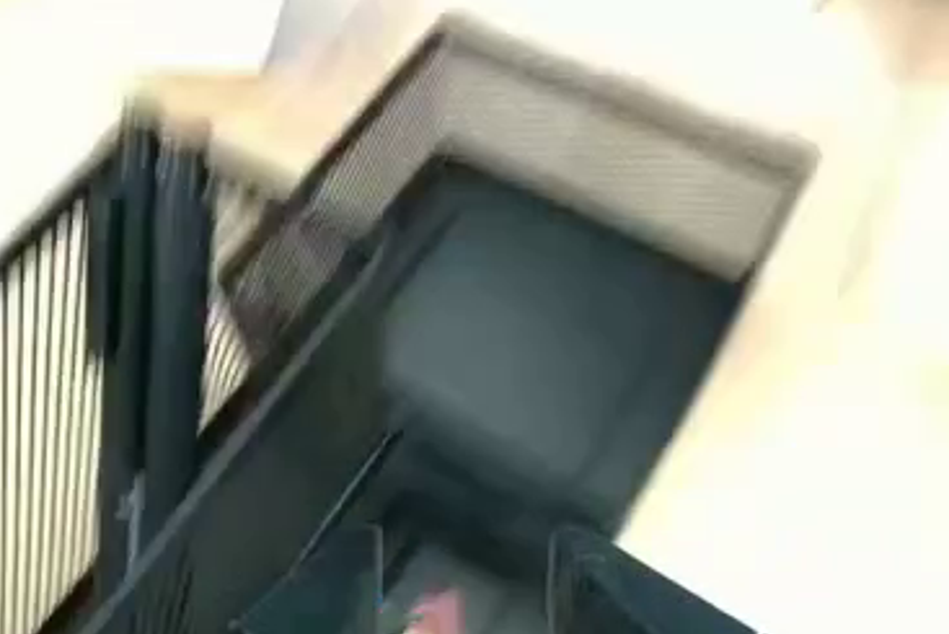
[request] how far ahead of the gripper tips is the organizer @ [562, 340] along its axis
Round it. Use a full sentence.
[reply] The axial distance from the jaws to the organizer @ [562, 340] is 0.13 metres.
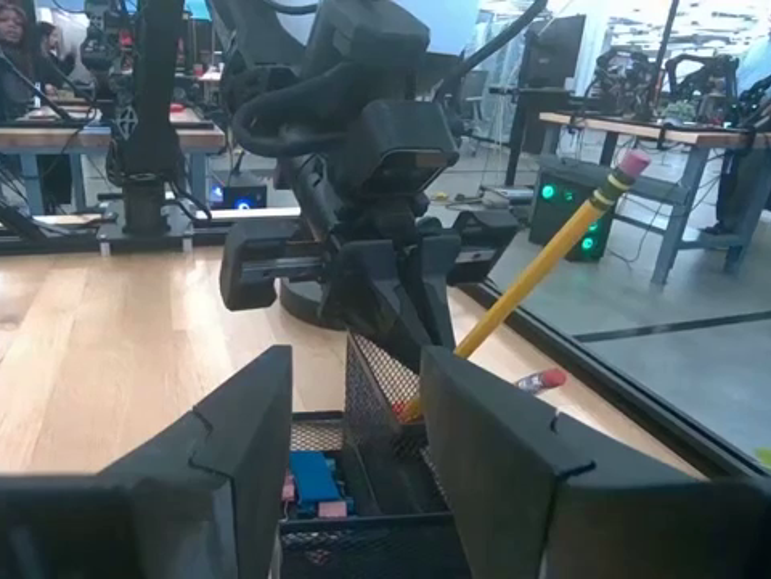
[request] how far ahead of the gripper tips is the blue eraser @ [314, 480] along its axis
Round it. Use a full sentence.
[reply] The axial distance from the jaws to the blue eraser @ [314, 480] is 0.15 metres.
